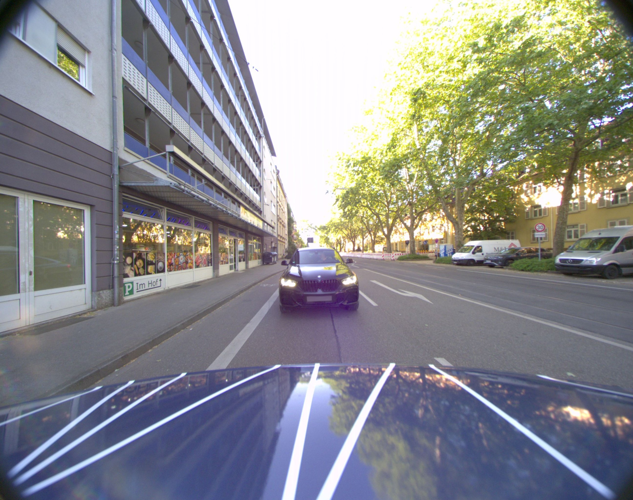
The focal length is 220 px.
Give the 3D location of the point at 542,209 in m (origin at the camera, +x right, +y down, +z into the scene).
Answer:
(26.95, -5.10, 26.71)

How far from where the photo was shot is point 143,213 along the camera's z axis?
26.8 ft

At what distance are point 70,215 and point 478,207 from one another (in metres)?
37.9

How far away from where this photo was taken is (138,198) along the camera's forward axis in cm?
653

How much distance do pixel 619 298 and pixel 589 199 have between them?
78.8 feet

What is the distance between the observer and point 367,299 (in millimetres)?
7563

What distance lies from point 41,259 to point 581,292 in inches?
598

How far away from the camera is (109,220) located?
18.0 feet

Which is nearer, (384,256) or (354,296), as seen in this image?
(354,296)

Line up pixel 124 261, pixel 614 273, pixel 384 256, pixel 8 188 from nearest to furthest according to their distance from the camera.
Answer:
pixel 8 188, pixel 124 261, pixel 614 273, pixel 384 256

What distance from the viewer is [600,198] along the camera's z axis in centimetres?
2119

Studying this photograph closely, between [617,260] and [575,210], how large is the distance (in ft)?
60.8

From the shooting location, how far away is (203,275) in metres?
10.7

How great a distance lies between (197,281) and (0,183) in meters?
7.04

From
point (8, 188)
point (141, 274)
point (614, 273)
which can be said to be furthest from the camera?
point (614, 273)

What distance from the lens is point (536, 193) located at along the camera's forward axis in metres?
27.5

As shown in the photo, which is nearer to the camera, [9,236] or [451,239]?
[9,236]

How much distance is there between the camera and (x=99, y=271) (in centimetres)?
532

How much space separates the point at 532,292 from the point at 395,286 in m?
4.80

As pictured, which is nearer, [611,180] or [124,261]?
[124,261]

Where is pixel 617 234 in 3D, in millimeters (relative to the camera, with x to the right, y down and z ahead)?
(14994, -889, 11113)

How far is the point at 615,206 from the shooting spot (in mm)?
20332

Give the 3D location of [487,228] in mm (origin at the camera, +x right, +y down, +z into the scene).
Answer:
(23336, -3238, 30532)
